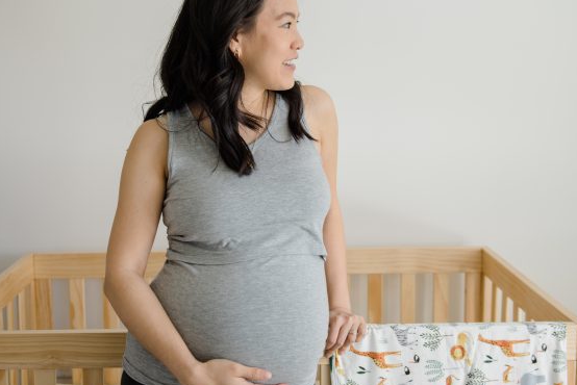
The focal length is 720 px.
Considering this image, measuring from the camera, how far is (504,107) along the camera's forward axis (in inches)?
80.0

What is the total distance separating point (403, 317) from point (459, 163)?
472 millimetres

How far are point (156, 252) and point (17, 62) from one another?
0.65m

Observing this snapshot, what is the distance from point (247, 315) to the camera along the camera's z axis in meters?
1.06

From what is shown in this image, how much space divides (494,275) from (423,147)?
402 millimetres

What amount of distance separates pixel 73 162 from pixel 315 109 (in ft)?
3.43

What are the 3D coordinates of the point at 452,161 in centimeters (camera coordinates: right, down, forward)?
(47, -9, 206)

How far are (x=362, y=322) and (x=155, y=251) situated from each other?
93 cm

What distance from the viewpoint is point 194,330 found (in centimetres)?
107

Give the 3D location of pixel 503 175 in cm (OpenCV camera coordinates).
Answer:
(61, -5, 207)

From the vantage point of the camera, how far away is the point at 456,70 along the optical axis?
79.4 inches

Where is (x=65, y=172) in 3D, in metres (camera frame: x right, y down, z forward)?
(-0.63, -0.06, 2.03)

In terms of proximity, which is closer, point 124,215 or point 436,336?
point 124,215

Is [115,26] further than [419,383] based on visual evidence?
Yes

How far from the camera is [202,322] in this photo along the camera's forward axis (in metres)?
1.07

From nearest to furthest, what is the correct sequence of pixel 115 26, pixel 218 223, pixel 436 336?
pixel 218 223, pixel 436 336, pixel 115 26

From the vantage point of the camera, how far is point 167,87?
3.76 feet

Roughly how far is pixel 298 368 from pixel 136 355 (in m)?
0.25

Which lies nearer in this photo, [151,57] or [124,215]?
[124,215]

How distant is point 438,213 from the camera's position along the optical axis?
82.3 inches

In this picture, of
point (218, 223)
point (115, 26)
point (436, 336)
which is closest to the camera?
point (218, 223)

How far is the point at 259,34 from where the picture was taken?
1.09 meters

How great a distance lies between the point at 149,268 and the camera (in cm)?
203
